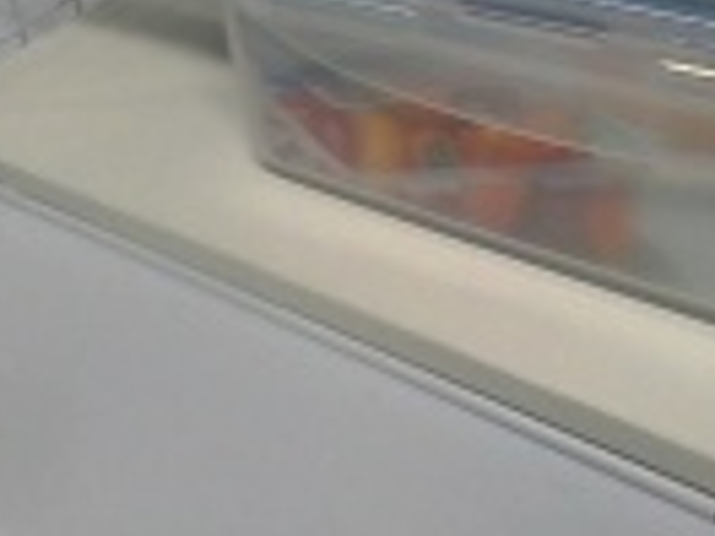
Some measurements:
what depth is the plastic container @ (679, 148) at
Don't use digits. Twenty-four centimetres
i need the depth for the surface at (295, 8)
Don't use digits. Twenty-seven centimetres
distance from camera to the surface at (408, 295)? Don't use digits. Twenty-eight centimetres
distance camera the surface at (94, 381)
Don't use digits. Twenty-eight centimetres
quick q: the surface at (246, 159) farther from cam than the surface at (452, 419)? Yes
